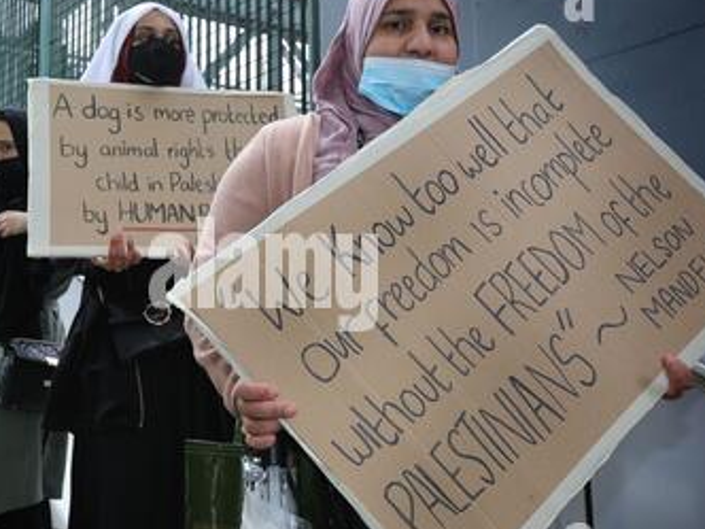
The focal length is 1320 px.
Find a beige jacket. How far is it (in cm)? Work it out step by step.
Position in the image: (251, 207)
Edge pixels: (200, 364), (285, 120)
Size in pixels = √((285 - 200)² + (364 - 120)²) = 258 px
Real size ≈ 42.9 cm
Distance = focal length × real size / size in pixels = 1320 × 42.9 / 258 = 219.5 cm
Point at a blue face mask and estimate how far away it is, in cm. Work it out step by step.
Position in the image: (402, 81)
Edge pixels: (359, 86), (455, 73)
Size in pixels = √((455 - 359)² + (86 - 73)²) = 97 px
Real size ≈ 16.0 cm
Distance = focal length × real size / size in pixels = 1320 × 16.0 / 97 = 217.7 cm
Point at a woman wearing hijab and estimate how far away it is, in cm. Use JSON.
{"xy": [130, 368], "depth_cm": 283.4}
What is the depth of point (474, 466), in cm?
197.6
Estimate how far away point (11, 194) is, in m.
3.370
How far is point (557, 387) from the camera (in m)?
2.036
